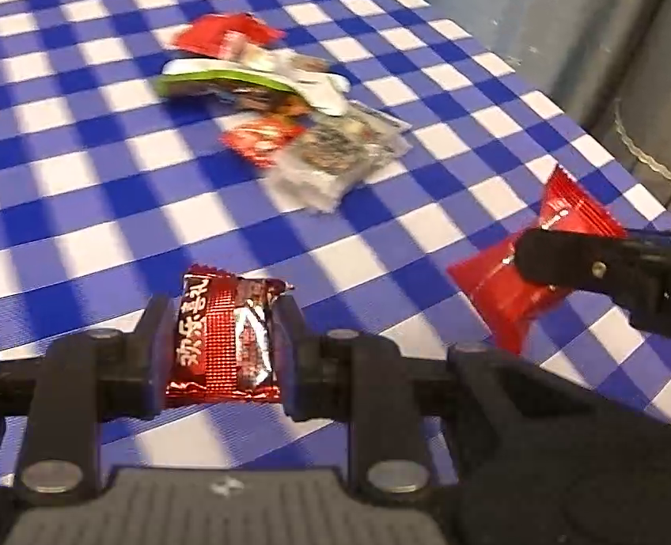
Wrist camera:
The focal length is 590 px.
1. Distance from pixel column 476, row 85 to the dark red snack packet located at column 221, row 337?
13 inches
2. how far between pixel column 139, row 120 and pixel column 627, row 164
roughly 46 inches
3. How far from pixel column 65, row 245 is pixel column 134, row 406?
Around 8 inches.
4. What distance is pixel column 244, row 223 from the camera at?
Roughly 12 inches from the viewpoint.
5. If you measured from the camera, how much farther would pixel column 627, row 164 be than pixel column 134, row 406?
43 inches.
